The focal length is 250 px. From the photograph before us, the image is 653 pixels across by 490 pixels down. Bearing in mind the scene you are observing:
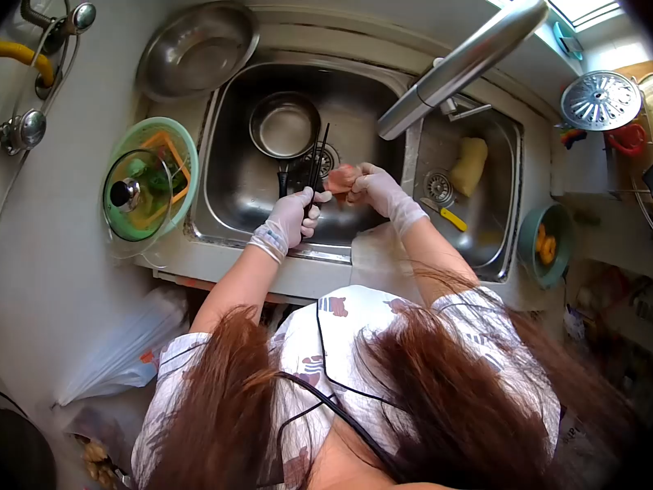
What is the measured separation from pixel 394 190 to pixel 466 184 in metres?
0.32

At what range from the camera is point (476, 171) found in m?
0.59

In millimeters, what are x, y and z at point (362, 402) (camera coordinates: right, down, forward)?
(29, 123, 168)

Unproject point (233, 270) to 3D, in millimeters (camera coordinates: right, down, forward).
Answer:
(-145, 40, 371)

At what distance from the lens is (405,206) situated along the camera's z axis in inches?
15.88

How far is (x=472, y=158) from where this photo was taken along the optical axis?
58.2 centimetres

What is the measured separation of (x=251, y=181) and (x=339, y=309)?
0.42 metres

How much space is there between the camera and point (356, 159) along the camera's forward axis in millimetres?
647

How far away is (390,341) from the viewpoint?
22.4 centimetres

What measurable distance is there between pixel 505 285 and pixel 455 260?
318mm

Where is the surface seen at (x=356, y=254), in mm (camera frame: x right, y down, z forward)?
(60, 19, 497)

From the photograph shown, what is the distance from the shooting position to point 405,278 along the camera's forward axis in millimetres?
484

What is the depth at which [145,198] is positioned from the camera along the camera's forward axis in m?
0.39

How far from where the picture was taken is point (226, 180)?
55.5cm

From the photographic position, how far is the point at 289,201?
0.41 meters
